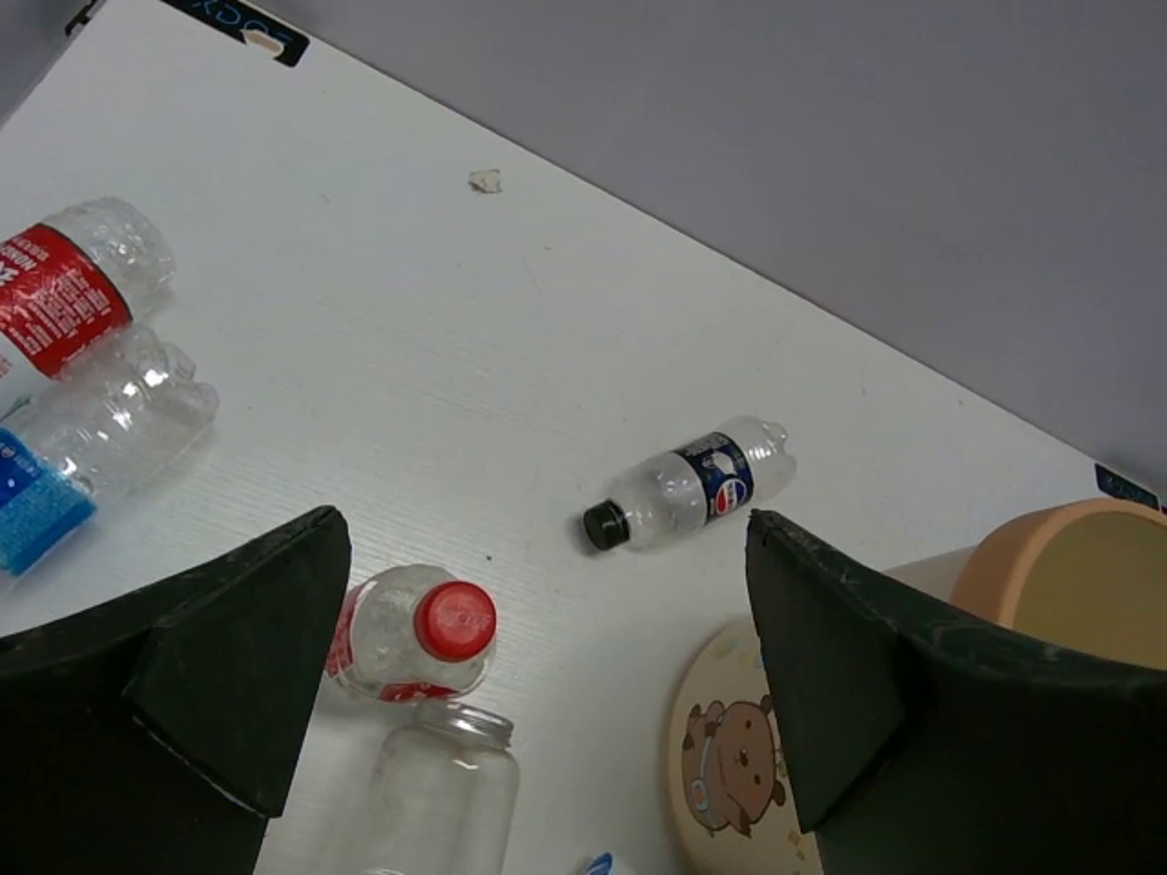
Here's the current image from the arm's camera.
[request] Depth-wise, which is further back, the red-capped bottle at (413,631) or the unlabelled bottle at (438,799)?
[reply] the unlabelled bottle
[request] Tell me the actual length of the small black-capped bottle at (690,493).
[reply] roughly 15.6 centimetres
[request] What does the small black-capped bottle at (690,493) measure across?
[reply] roughly 5.5 centimetres
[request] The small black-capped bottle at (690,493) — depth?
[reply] roughly 46.5 centimetres
